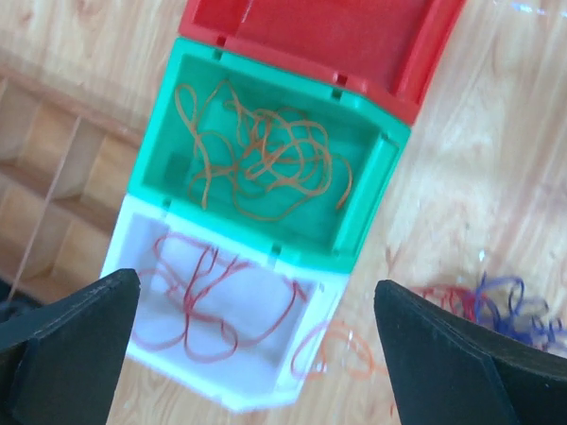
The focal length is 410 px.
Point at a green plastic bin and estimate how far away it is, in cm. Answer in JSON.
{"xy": [331, 238], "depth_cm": 31.9}
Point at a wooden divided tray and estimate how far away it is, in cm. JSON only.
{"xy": [17, 160], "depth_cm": 41.5}
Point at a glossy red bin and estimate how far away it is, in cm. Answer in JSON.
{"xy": [362, 44], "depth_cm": 33.3}
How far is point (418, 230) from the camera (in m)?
0.338
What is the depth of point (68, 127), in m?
0.402
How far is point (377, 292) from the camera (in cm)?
14.3
